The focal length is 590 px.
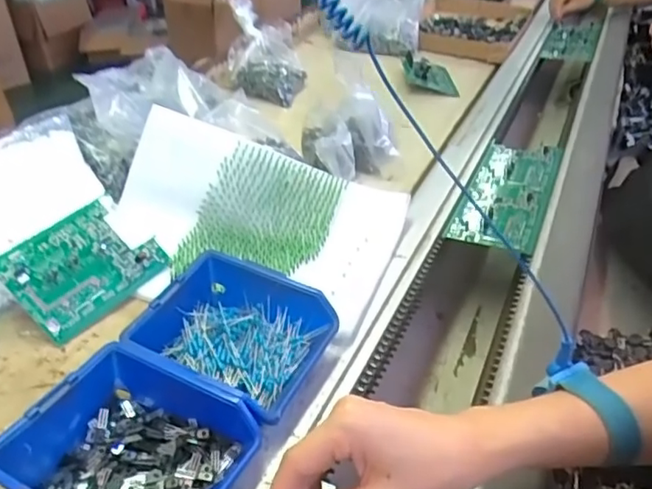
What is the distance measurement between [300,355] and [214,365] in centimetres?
6.8

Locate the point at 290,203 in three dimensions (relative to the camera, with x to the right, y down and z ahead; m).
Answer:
(-0.038, -0.043, 0.622)

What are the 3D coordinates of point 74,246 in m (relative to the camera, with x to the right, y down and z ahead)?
(-0.233, 0.002, 0.537)

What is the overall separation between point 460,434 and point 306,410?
0.14 metres

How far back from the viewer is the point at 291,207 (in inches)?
24.42

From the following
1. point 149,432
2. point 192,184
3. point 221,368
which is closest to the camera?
point 149,432

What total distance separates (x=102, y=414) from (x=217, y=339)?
0.10 meters

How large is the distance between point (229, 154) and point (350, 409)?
37.0 cm

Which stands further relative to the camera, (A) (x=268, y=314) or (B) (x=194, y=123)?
(B) (x=194, y=123)

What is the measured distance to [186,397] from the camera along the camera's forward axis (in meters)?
0.40

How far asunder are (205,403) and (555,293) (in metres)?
0.36

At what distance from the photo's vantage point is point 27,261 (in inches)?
19.98

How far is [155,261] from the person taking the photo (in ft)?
1.84

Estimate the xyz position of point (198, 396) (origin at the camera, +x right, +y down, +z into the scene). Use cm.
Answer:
(-8.7, 10.4, 39.7)

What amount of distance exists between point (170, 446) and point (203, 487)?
40mm

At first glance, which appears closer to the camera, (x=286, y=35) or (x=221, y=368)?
(x=221, y=368)

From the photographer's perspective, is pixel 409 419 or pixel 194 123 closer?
pixel 409 419

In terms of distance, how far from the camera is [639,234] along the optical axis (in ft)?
2.07

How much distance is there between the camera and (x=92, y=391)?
1.356 ft

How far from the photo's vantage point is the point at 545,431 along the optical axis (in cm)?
32.8

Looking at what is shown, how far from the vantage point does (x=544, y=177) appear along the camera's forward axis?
2.422 feet

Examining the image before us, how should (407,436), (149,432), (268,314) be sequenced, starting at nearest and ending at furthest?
1. (407,436)
2. (149,432)
3. (268,314)

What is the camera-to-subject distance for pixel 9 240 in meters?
0.54
